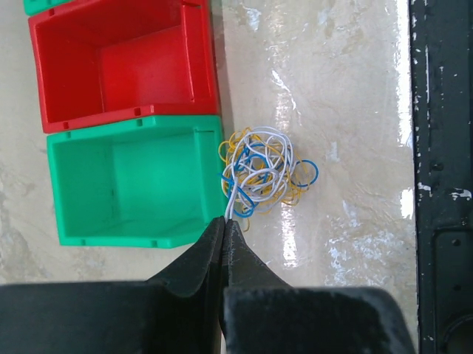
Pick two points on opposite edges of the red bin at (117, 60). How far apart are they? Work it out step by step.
Actual size ≈ 18.2 cm
Opposite edges: (37, 69), (212, 49)
Apparent size = √((212 − 37)² + (69 − 49)²) = 176 px
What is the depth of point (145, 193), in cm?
35.6
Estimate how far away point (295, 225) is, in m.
0.299
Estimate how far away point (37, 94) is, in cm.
40.6
